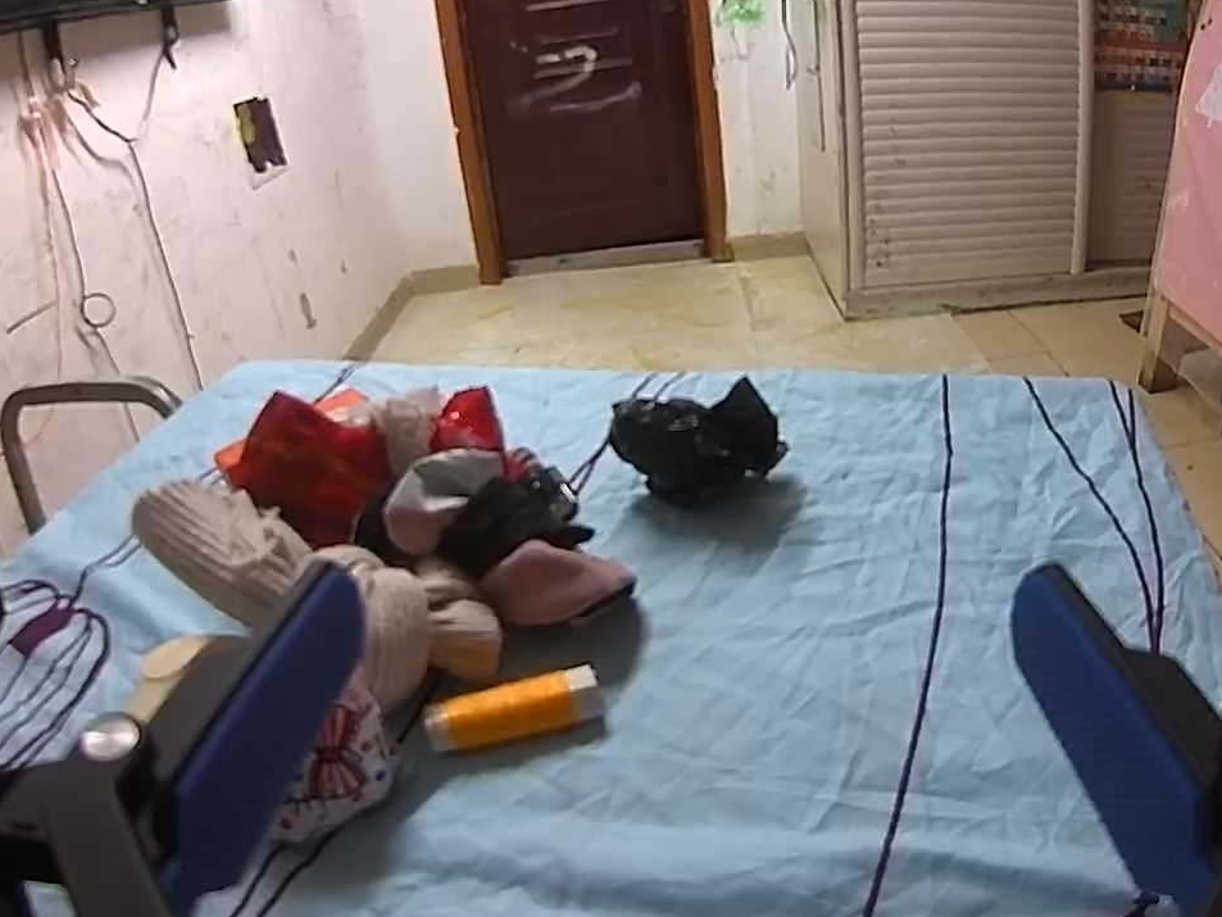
gripper aperture needed for the crumpled black bag @ (700, 434)? Measure in inches. A rough figure will do. Number only.
2
Length of the crumpled black bag @ (700, 434) (longest side)? Measure in inches. A rough figure will do. Number only.
3
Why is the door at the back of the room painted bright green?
It isn't green; it's dark reddish-brown.
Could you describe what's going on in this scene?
A gripper with two blue-padded jaws is held over a surface draped in light blue cloth, with dark cords lying across it. A jumbled pile of fabric items and crinkled red and black material sits on the left, near an orange cylinder with pale ends, and a crumpled black bundle lies apart from it. Behind are scuffed white walls, a closed door and a tiled floor.
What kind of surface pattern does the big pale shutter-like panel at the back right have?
Horizontal ridges or slats.
